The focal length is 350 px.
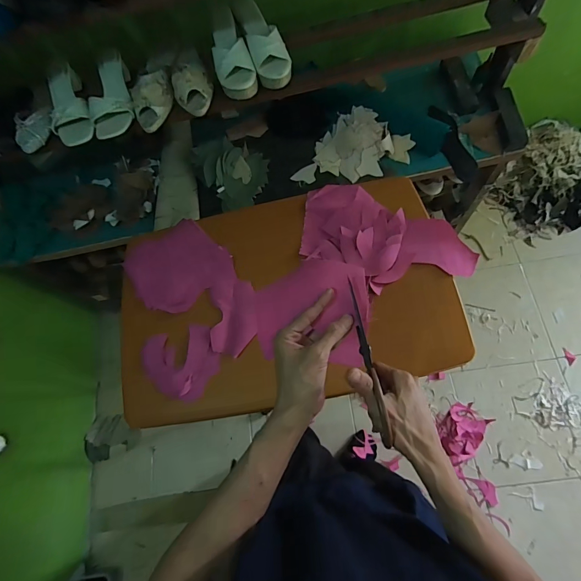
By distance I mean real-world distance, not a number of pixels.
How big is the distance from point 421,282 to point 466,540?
1.567 feet

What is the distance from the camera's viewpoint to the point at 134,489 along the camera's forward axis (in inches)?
53.06

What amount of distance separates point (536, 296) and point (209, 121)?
4.527 ft

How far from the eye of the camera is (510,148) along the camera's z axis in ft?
3.169

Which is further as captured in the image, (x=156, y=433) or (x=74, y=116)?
(x=156, y=433)

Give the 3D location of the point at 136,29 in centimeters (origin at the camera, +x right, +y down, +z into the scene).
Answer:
(-40.4, -68.4, 92.4)

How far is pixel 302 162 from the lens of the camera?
1137 mm

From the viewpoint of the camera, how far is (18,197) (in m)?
1.080

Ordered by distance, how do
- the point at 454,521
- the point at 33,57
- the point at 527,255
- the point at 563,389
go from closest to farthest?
the point at 454,521, the point at 33,57, the point at 563,389, the point at 527,255

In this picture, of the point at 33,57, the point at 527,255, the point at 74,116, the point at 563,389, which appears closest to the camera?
the point at 74,116

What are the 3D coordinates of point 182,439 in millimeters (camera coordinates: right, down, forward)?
(-432, 595, 1407)

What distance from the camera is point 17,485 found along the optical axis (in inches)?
42.09

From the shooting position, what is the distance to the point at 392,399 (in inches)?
15.79

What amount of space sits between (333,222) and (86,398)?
49.34 inches

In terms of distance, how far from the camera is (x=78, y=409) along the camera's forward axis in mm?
1376

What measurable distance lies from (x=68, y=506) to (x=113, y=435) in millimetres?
258

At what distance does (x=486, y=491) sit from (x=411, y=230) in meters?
1.018

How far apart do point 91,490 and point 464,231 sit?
1852 mm

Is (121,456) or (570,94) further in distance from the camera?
(570,94)

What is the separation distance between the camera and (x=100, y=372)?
1.505 meters

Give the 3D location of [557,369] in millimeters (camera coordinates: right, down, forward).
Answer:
(996, 295, 1314)

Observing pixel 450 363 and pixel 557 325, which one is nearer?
pixel 450 363

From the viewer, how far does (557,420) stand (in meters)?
1.255
